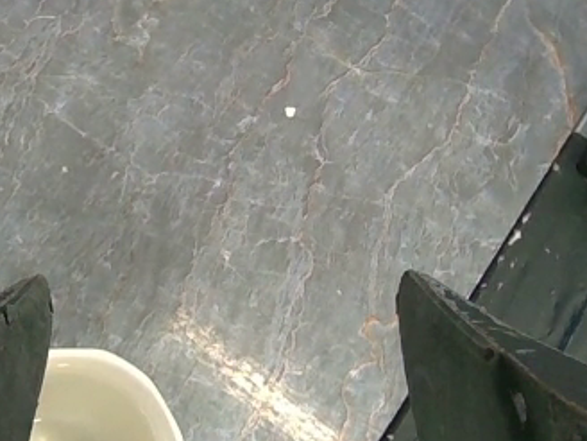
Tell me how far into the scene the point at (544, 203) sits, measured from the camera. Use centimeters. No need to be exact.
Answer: Depth: 46 cm.
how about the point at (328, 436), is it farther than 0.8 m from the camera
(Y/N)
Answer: N
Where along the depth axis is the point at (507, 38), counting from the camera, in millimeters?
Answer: Its depth is about 493 mm.
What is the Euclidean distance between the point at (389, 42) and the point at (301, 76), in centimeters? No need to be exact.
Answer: Just about 7 cm.
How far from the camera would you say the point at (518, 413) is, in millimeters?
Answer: Roughly 87 mm from the viewpoint.
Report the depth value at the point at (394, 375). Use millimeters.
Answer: The camera is 389 mm from the point at (394, 375).
